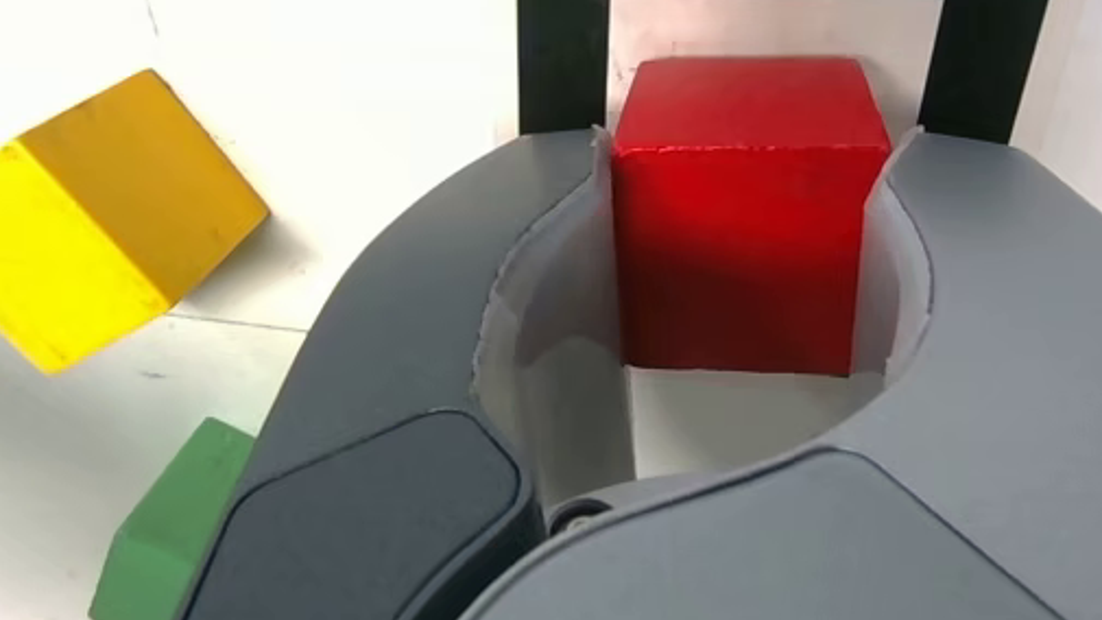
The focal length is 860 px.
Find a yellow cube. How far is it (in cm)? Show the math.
Position in the image: (84, 228)
Endpoints: (22, 138), (161, 312)
Size in pixels = sqrt((161 - 22)^2 + (312 - 138)^2) = 223 px
True size: about 3.9 cm
Depth = focal length * true size / size in pixels = 860 * 3.9 / 223 = 15.0 cm
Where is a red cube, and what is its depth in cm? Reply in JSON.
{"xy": [747, 160], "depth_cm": 11.7}
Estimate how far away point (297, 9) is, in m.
0.171
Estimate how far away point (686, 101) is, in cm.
13.6
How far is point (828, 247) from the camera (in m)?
0.120
